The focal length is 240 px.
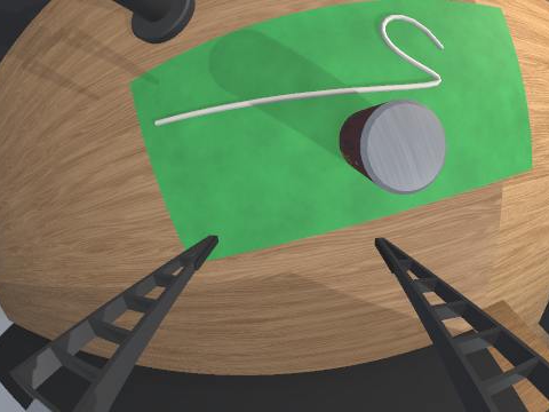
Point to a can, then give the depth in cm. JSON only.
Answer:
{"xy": [395, 145], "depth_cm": 15.6}

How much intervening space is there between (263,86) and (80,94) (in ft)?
0.990

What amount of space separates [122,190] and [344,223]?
31.5cm

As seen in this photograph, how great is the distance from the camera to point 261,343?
0.372 metres

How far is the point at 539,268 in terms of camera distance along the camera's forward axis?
3.077 ft

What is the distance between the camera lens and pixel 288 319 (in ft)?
1.142

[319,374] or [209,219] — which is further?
[319,374]

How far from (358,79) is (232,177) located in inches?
7.39

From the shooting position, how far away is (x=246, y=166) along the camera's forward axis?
0.284m

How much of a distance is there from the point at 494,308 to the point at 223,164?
1793 millimetres

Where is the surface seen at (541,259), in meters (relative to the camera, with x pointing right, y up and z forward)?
(1.843, -0.382, 0.917)

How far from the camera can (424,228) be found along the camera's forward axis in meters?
0.283

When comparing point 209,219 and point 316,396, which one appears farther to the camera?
point 316,396

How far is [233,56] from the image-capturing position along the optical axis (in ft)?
0.806

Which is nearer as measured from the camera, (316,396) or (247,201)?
(247,201)

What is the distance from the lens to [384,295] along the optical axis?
32.0 centimetres

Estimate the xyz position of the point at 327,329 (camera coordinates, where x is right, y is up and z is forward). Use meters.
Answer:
(0.081, -0.197, 0.348)

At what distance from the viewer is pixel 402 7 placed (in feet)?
0.657
